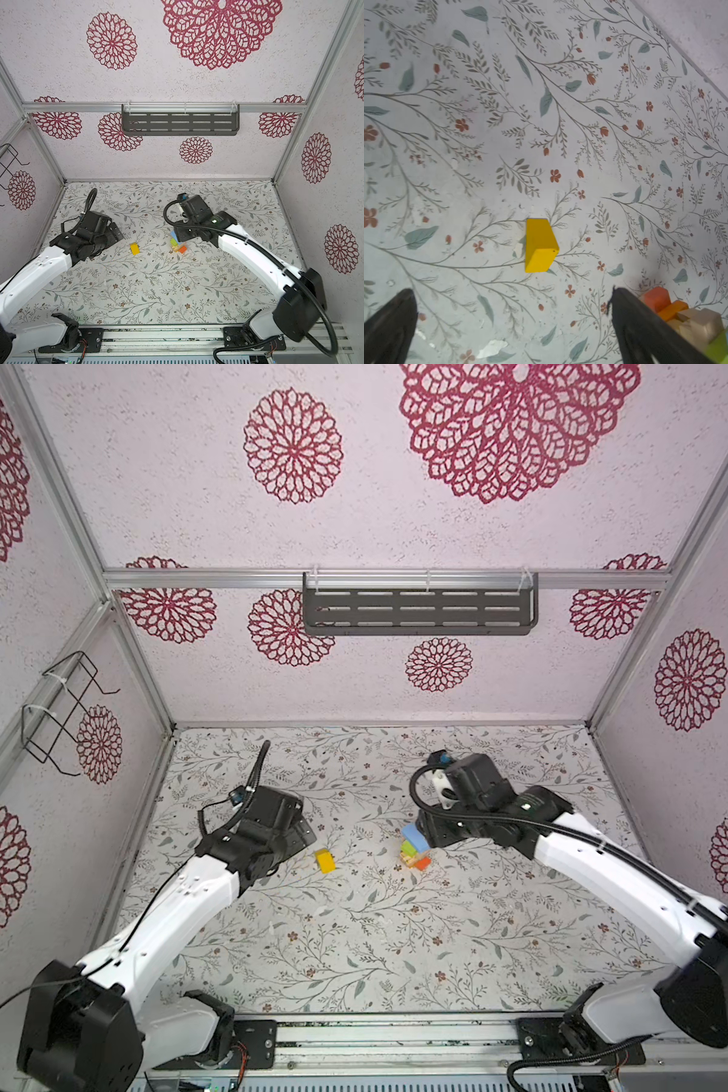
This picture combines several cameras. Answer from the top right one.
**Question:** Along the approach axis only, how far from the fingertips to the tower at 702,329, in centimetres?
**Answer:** 6.2

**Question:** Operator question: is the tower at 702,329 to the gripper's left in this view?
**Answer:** No.

